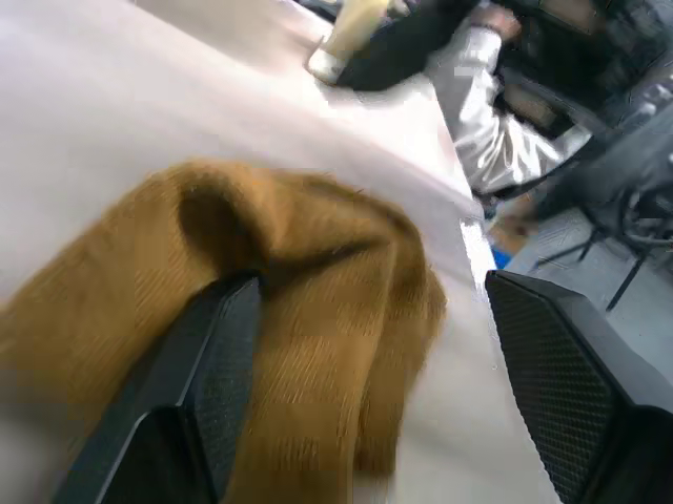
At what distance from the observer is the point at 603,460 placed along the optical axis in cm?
6.1

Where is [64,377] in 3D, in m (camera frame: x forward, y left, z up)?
(0.070, 0.047, -0.021)

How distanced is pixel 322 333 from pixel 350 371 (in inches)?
0.43

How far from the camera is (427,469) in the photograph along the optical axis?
0.340 feet

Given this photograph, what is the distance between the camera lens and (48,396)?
2.79 inches

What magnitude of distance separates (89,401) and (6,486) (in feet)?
0.054

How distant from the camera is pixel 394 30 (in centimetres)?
15.0

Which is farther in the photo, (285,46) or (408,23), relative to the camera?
(285,46)

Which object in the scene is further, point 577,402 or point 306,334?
point 306,334

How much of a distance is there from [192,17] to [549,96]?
0.258m

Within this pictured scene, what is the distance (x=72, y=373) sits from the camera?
0.231 ft

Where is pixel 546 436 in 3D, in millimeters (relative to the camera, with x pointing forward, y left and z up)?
(74, -37, -32)

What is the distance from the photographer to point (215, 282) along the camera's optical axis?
89 mm

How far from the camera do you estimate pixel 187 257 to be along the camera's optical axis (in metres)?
0.085

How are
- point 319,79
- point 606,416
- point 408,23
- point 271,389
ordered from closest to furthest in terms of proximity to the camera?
point 606,416
point 271,389
point 408,23
point 319,79

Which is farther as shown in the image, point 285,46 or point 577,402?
point 285,46

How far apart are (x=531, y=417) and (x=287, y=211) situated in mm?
69

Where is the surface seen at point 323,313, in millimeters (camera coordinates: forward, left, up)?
(100, 4, -14)

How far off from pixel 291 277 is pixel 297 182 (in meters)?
0.031

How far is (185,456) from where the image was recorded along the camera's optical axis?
60 mm

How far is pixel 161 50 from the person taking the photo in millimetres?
226

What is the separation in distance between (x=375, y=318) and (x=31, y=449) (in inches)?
2.85

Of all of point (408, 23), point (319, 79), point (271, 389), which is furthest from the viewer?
point (319, 79)
